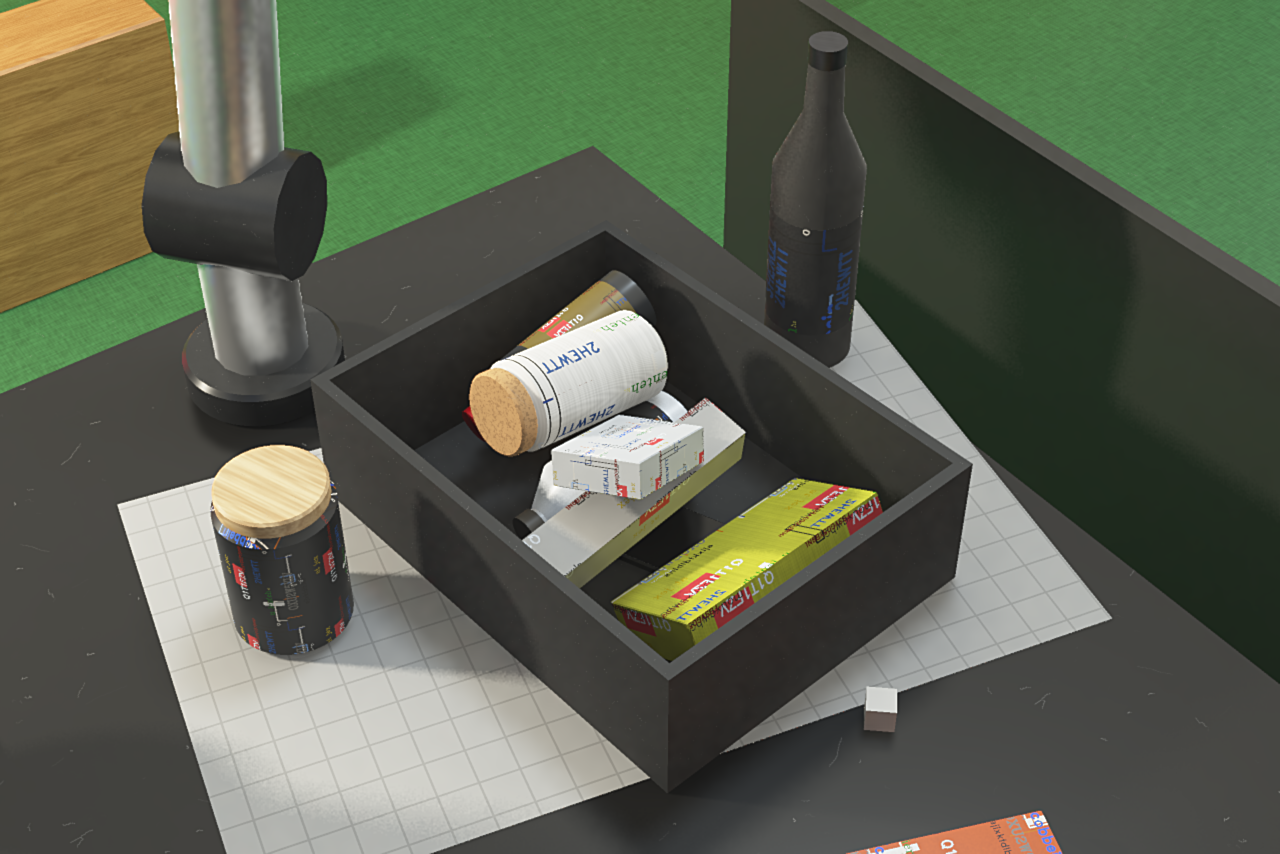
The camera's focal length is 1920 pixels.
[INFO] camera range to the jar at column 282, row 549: 1.3 m.
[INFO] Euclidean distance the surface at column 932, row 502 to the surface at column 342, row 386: 0.5 m.
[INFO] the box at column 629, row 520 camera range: 1.4 m.
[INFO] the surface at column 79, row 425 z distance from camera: 1.6 m.
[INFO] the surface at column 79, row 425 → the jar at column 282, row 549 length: 0.4 m.
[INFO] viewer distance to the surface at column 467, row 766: 1.3 m.
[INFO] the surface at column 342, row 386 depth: 1.5 m.
